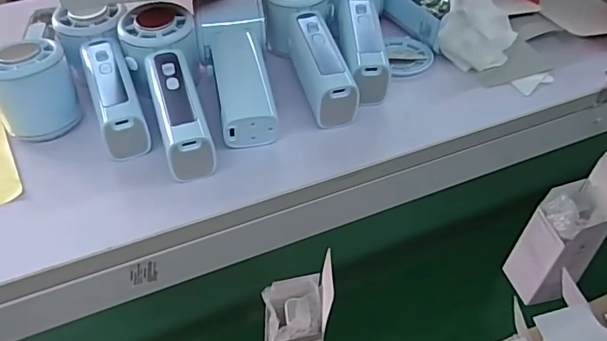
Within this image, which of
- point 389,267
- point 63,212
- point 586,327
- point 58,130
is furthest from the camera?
point 389,267

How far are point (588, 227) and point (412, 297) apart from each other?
1.086ft

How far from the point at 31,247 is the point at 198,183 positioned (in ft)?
0.370

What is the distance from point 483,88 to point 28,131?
14.11 inches

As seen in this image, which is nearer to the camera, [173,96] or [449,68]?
[173,96]

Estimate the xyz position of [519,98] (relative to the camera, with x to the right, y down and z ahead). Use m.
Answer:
(0.168, -0.056, 0.392)

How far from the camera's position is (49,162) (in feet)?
1.135

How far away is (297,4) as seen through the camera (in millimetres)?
397

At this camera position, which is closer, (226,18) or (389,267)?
(226,18)

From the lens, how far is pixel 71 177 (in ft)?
1.117

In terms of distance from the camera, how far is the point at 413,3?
1.435ft

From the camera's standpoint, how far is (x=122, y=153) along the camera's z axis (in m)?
0.329

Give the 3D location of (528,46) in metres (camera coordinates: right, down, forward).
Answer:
(0.193, -0.108, 0.435)

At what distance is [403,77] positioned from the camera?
16.30 inches

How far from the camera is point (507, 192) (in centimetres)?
80.6

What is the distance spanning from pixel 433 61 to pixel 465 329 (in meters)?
0.601

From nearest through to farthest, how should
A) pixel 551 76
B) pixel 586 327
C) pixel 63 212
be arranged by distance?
pixel 63 212 → pixel 551 76 → pixel 586 327

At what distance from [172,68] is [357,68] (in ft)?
0.443

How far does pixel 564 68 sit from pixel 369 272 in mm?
562

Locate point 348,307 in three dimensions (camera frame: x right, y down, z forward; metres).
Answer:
(0.082, 0.250, 0.905)

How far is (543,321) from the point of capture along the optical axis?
542mm

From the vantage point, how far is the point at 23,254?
290 mm
